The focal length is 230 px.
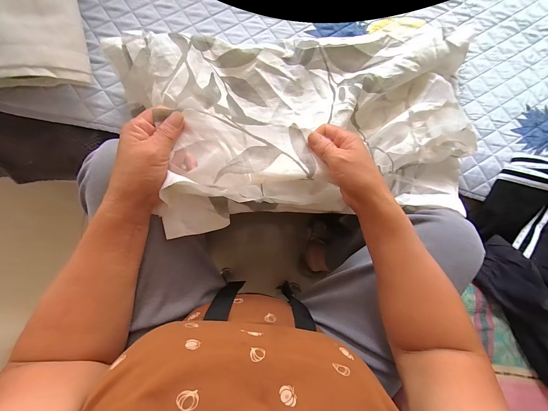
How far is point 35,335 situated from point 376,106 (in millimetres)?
569

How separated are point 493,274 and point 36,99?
2.784ft

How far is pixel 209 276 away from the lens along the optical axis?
16.09 inches

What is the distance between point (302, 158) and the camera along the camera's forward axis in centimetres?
31.2

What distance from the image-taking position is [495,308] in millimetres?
423

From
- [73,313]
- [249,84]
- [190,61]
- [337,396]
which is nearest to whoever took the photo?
[337,396]

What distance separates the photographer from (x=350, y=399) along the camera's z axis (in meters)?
0.199

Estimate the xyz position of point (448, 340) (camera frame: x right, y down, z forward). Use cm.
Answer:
(19.5, 15.1, 25.9)

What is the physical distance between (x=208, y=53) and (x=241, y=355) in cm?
40.7

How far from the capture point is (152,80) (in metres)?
0.339

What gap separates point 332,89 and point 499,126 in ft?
1.152

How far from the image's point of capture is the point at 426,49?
0.389 m

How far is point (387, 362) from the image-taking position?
1.073 feet

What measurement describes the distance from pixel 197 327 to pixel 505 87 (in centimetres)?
69.6

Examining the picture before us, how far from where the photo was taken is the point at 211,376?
7.79 inches

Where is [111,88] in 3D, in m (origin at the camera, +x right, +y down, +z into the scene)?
(-0.279, -0.201, 0.399)

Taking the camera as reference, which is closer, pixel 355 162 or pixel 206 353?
pixel 206 353

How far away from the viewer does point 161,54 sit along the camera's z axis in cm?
32.6

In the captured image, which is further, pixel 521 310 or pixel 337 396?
pixel 521 310

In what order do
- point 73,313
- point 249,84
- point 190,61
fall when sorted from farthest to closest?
point 249,84 > point 190,61 > point 73,313

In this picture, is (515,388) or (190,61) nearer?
(190,61)

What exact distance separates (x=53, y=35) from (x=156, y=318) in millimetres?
431

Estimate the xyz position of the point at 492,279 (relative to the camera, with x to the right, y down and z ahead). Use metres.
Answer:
(0.396, 0.135, 0.421)
